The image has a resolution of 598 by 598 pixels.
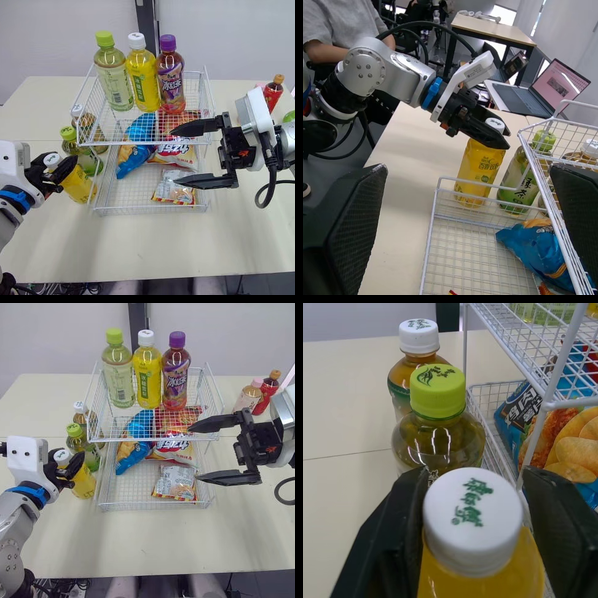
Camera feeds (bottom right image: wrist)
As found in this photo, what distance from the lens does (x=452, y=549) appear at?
0.07 meters

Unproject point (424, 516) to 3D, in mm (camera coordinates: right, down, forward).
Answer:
(-8, 20, 71)

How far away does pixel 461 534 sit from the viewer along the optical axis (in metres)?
0.07

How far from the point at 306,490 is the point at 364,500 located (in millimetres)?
71

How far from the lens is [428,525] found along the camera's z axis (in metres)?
0.07

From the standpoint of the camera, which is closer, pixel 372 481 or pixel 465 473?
pixel 465 473

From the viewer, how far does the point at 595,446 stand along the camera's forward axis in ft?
0.56

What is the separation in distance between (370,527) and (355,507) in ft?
0.68

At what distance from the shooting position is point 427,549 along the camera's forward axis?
82 millimetres

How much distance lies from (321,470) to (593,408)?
11.35 inches

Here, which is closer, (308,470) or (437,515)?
(437,515)

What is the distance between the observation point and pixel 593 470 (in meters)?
0.17

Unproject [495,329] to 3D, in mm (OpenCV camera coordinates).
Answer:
(35, -94, 187)

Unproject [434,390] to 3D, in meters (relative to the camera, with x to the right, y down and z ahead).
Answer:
(-0.008, -0.029, 0.119)

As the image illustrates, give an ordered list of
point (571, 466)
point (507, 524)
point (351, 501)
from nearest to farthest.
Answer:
point (507, 524) < point (571, 466) < point (351, 501)

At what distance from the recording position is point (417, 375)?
12.8 centimetres

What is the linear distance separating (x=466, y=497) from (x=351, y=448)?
0.897 feet

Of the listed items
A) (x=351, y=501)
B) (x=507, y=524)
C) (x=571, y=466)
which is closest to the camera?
(x=507, y=524)

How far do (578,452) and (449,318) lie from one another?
2.111 feet

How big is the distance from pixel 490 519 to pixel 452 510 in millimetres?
11

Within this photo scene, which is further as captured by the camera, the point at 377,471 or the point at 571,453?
the point at 377,471

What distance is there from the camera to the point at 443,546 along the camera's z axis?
0.228 feet

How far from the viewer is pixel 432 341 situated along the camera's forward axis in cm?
18.2
